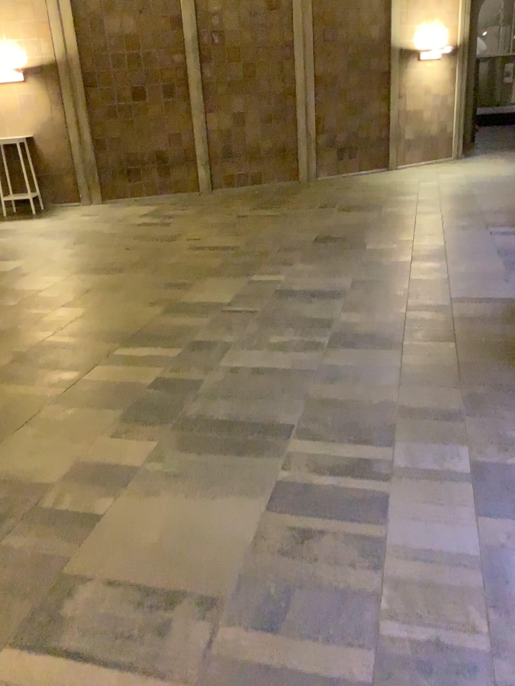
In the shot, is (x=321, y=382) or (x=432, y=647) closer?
(x=432, y=647)

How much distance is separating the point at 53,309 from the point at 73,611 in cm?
325

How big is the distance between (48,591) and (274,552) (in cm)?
75

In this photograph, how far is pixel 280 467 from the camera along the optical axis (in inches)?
98.0

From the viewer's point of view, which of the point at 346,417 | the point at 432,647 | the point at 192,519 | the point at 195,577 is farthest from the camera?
the point at 346,417

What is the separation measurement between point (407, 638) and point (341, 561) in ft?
1.12

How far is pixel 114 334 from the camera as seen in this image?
4085 millimetres

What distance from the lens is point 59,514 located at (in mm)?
2269

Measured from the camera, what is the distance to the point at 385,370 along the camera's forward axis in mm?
3272

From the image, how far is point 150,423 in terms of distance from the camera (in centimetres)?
291

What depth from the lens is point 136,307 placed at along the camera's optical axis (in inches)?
182

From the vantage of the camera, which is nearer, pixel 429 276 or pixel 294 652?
pixel 294 652

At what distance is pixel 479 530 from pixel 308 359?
161cm

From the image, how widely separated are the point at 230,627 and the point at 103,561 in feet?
1.77

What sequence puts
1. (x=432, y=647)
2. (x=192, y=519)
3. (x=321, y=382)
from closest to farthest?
(x=432, y=647), (x=192, y=519), (x=321, y=382)

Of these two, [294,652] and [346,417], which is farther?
[346,417]

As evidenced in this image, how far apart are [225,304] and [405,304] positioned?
1.34m

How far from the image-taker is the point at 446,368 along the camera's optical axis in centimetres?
326

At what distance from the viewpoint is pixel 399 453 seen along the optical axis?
2518 mm

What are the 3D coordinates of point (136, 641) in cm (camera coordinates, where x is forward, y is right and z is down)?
(170, -35, 86)

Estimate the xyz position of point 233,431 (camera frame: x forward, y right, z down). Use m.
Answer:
(2.79, -0.11, 0.42)

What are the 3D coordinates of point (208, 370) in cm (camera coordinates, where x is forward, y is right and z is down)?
(344, -29, 16)

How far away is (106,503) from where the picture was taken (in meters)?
2.32
